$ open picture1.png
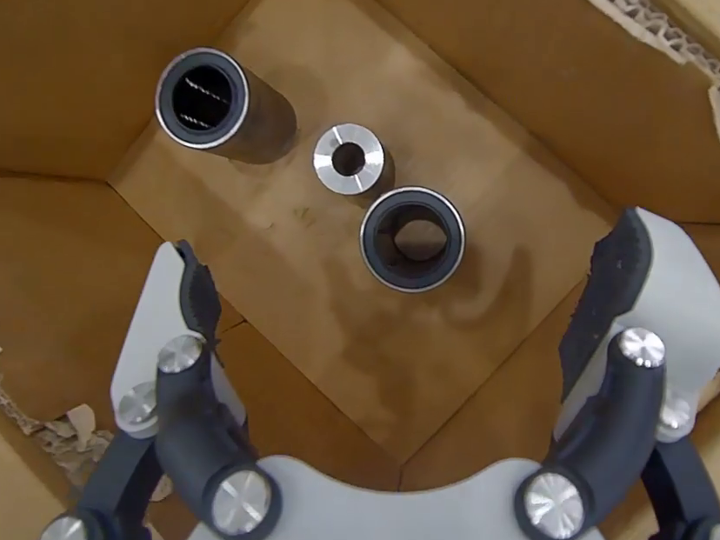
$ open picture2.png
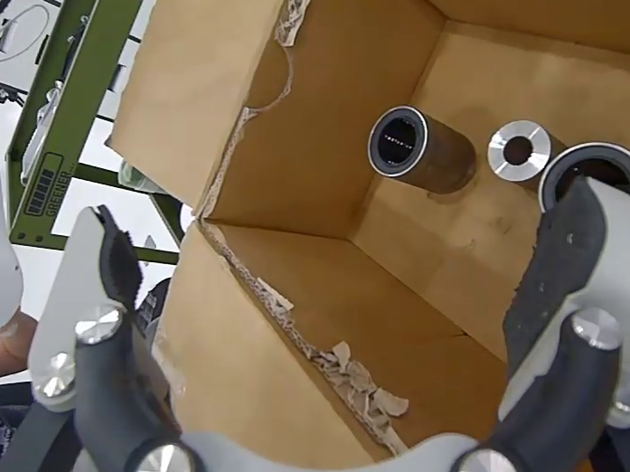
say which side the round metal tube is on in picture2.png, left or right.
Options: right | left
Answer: right
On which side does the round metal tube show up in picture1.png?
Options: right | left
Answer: left
